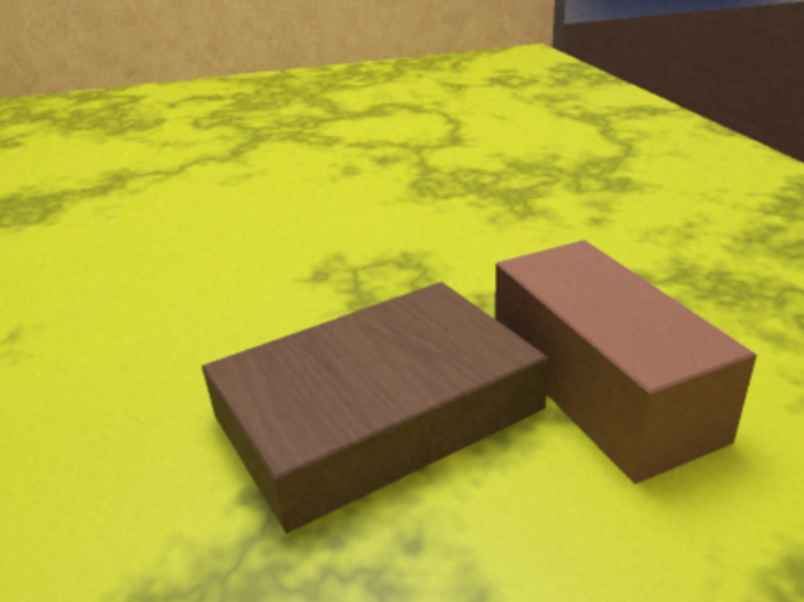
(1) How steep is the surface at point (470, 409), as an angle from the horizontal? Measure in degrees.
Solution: 90°.
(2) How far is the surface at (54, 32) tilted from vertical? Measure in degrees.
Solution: 0°.
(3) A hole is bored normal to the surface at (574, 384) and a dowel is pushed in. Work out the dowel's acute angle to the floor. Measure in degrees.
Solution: 0°.
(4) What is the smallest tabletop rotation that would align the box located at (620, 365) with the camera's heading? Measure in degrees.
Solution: 21°.
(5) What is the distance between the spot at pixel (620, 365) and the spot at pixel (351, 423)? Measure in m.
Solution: 0.09 meters.
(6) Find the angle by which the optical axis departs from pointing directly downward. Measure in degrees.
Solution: 59°.
